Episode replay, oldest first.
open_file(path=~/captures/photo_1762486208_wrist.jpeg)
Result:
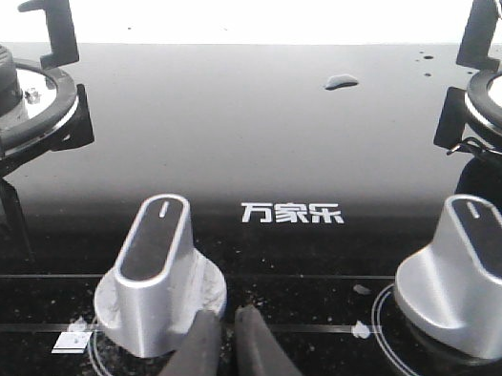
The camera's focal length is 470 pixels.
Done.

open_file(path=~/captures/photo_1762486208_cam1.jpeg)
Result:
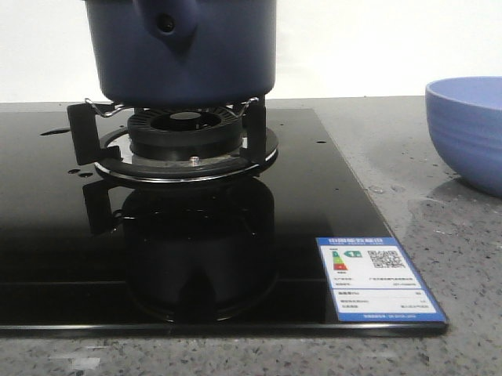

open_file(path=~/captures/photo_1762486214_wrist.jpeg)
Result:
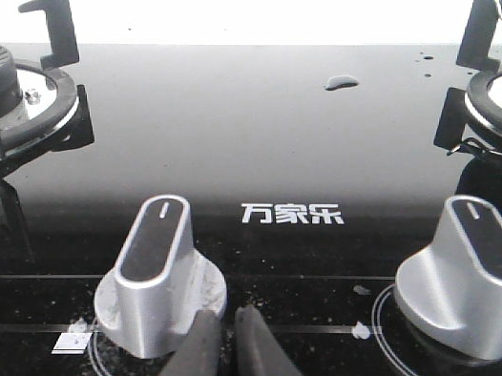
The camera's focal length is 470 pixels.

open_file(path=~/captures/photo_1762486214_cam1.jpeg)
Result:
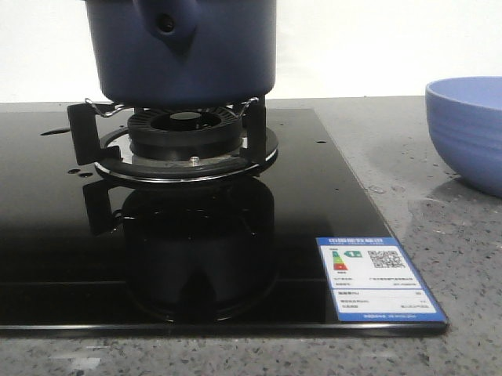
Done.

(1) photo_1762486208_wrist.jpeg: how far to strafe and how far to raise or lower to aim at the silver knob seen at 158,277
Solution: 0.018m left, 0.011m up
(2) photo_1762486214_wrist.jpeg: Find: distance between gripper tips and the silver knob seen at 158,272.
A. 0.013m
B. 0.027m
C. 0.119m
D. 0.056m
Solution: B
